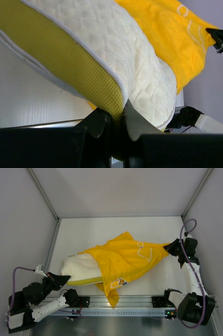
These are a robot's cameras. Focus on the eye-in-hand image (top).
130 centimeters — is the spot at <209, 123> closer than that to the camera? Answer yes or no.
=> Yes.
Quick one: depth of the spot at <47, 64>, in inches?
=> 4.7 inches.
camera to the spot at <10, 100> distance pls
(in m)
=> 0.305 meters.
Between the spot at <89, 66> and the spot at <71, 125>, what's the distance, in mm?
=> 309 millimeters.
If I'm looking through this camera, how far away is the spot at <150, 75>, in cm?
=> 18.4 centimeters.
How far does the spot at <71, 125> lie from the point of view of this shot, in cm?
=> 39.4 centimeters.
